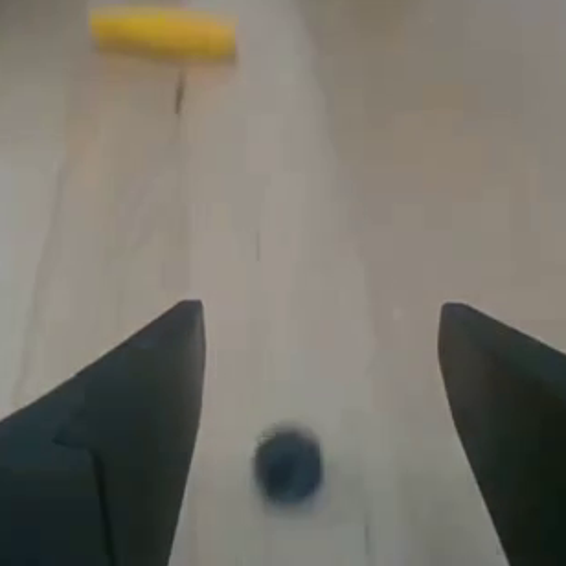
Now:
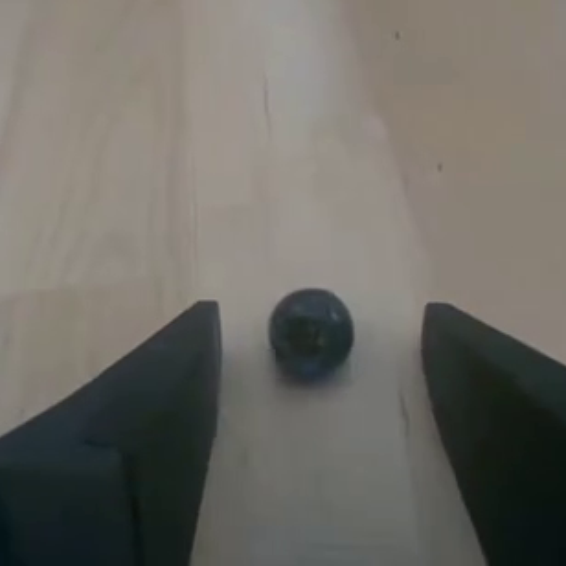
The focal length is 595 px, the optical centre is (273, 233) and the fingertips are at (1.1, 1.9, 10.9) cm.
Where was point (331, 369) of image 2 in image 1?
[303, 497]
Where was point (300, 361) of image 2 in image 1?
[278, 489]
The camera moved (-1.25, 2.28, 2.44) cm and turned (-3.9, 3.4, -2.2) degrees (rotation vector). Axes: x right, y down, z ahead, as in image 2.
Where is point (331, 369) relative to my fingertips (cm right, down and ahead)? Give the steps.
In image 1: (303, 497)
Lens distortion: small
Corrected for the turn = (303, 497) rotated by (3.9, -3.4, 2.2) degrees = (258, 450)
Disparity in y = 450 - 369 = 81 px
Pixels from centre = 450 - 233 = 217 px
Depth = (focal length * move down - pixels from centre * move ahead) / disparity = (595 * 2.28 - 217 * 2.44) / 81 = (1356.6 - 529.48) / 81 = 827.12 / 81 = 10.2 cm
Right of the camera = (x - centre x) * depth / focal length = (331 - 273) * 10.2 / 595 = 1.0 cm
Down from the camera = (y - centre y) * depth / focal length = (369 - 233) * 10.2 / 595 = 2.3 cm
From the fingertips = (right, down, depth) - fingertips = (1.0, 2.3, 10.2) - (1.1, 1.9, 10.9) = (-0.1, 0.4, -0.7) cm
Between the fingers? yes
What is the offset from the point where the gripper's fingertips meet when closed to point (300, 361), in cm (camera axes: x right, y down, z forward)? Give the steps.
In image 1: (278, 489)
Lens distortion: small
Corrected for the turn = (278, 489) rotated by (3.9, -3.4, 2.2) degrees = (234, 442)
Disparity in y = 442 - 361 = 81 px
Pixels from centre = 442 - 233 = 209 px
Depth = (focal length * move down - pixels from centre * move ahead) / disparity = (595 * 2.28 - 209 * 2.44) / 81 = (1356.6 - 509.96) / 81 = 846.64 / 81 = 10.5 cm
Right of the camera = (x - centre x) * depth / focal length = (300 - 273) * 10.5 / 595 = 0.5 cm
Down from the camera = (y - centre y) * depth / focal length = (361 - 233) * 10.5 / 595 = 2.3 cm
From the fingertips = (right, down, depth) - fingertips = (0.5, 2.3, 10.5) - (1.1, 1.9, 10.9) = (-0.6, 0.4, -0.4) cm
Between the fingers? yes
